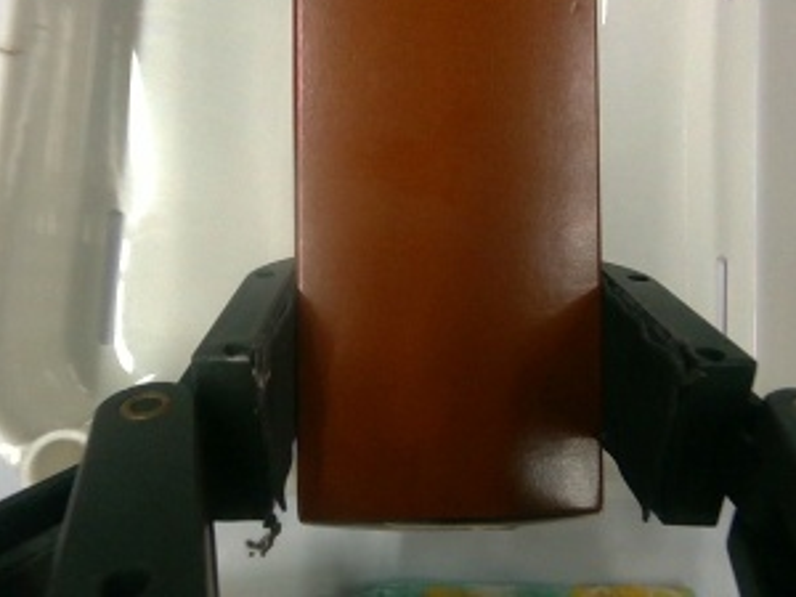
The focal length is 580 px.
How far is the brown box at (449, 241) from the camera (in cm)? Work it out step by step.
True size ≈ 4.2 cm
Endpoints: (298, 241), (598, 241)
Apparent size = 598 - 298 = 300 px
Distance from the camera = focal length * true size / apparent size = 580 * 4.2 / 300 = 8.1 cm
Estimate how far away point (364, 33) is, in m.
0.080
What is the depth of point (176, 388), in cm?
6.5
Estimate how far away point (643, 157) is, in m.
0.171
